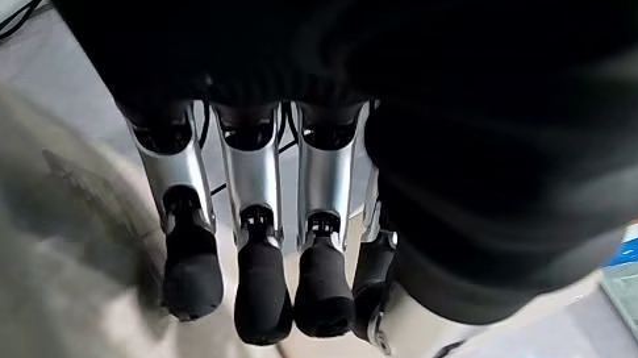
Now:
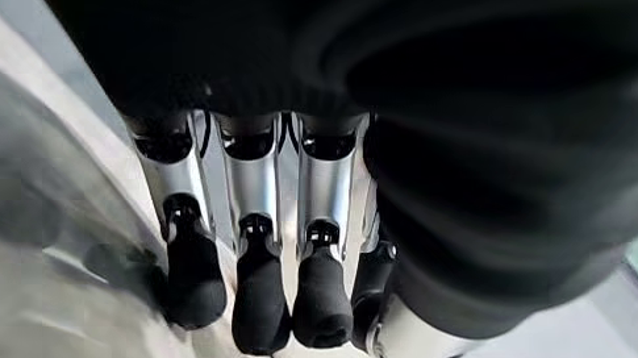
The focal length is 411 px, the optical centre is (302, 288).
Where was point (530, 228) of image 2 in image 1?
on the gripper
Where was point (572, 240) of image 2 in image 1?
on the gripper
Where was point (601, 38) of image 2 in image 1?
on the gripper
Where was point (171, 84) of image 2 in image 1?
on the gripper
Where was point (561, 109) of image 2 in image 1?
on the gripper
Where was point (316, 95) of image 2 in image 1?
on the gripper
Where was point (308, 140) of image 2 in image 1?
on the gripper
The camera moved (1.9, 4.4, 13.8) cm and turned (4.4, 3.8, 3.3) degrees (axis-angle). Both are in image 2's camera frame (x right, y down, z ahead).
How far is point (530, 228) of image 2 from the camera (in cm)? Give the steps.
In image 1: it moves with the camera, so can't triangulate
Depth by eye ≈ 6.0 cm
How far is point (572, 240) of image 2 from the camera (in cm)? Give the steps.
In image 1: it moves with the camera, so can't triangulate
Depth by eye ≈ 6.0 cm
